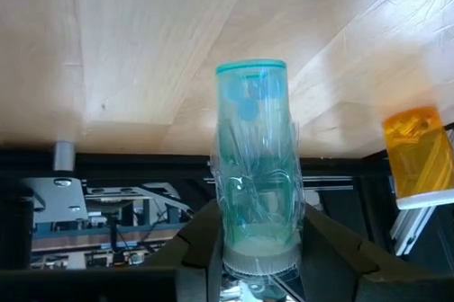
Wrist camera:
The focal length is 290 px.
Looking at the picture, what's the actual width of the pale green bottle @ (252, 158)? Reply in plain English.
Around 2.6 centimetres, I'd say.
From the pale green bottle @ (252, 158), how far is the orange bottle @ (423, 158)? Reply in plain English.
approx 16.9 centimetres
How long is the pale green bottle @ (252, 158) from one end to the other? Reply in plain English.
It's about 6.2 centimetres long.
Figure out whether the orange bottle @ (423, 158) or the pale green bottle @ (252, 158) is nearer the camera. Reply in plain English.
The pale green bottle, I think.
